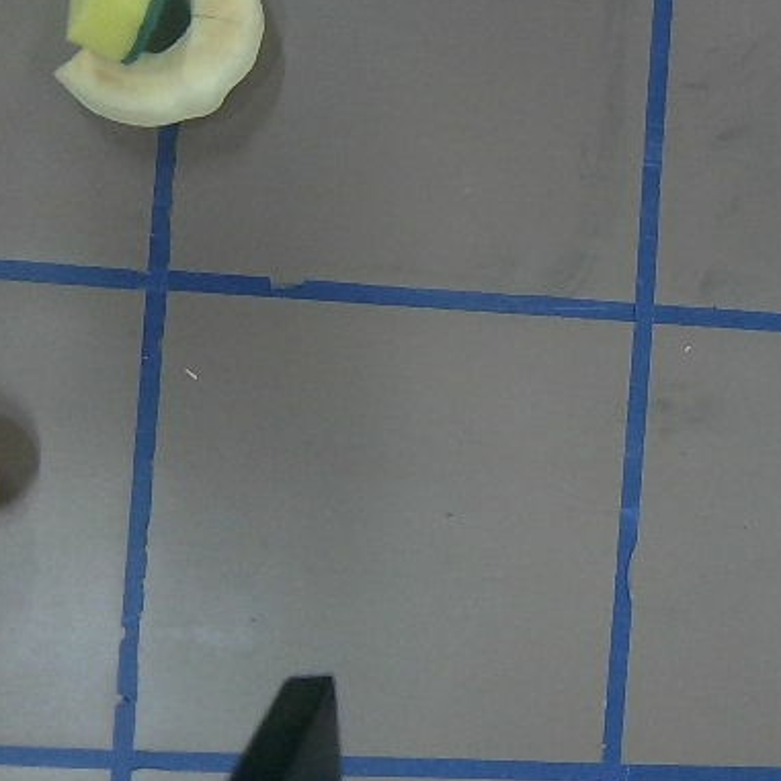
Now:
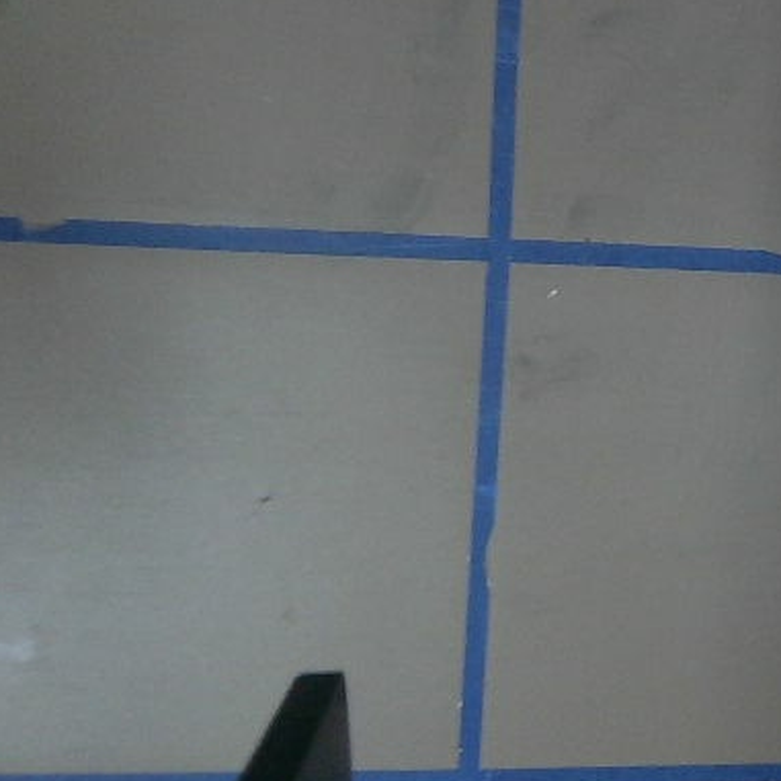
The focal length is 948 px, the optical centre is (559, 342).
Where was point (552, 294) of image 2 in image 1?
[686, 349]
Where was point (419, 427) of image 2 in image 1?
[575, 457]
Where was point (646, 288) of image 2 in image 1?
[762, 346]
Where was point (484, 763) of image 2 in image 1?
[625, 758]
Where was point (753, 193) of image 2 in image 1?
out of view
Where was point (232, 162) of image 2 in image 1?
[438, 239]
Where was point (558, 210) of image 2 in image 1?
[691, 281]
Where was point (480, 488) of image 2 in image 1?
[624, 511]
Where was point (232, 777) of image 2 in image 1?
[404, 765]
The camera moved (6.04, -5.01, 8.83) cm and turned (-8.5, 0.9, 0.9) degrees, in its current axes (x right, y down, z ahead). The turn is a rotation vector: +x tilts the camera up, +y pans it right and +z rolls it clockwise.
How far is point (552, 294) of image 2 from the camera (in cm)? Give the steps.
Same point in image 1: (686, 349)
Lens distortion: small
With the camera's turn undone = (686, 349) rotated by (8.5, -0.9, -0.9) degrees = (671, 206)
Disparity in x = 671 - 552 = 119 px
Pixels from centre = 671 - 559 = 112 px
Depth = (focal length × move right - pixels from centre × move ahead) / disparity = (948 × 6.04 - 112 × 8.83) / 119 = (5725.92 - 988.96) / 119 = 4736.96 / 119 = 39.8 cm
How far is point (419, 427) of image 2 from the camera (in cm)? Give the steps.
Same point in image 1: (575, 457)
Lens distortion: small
With the camera's turn undone = (575, 457) rotated by (8.5, -0.9, -0.9) degrees = (561, 316)
Disparity in x = 561 - 419 = 142 px
Pixels from centre = 561 - 559 = 2 px
Depth = (focal length × move right - pixels from centre × move ahead) / disparity = (948 × 6.04 - 2 × 8.83) / 142 = (5725.92 - 17.66) / 142 = 5708.26 / 142 = 40.2 cm
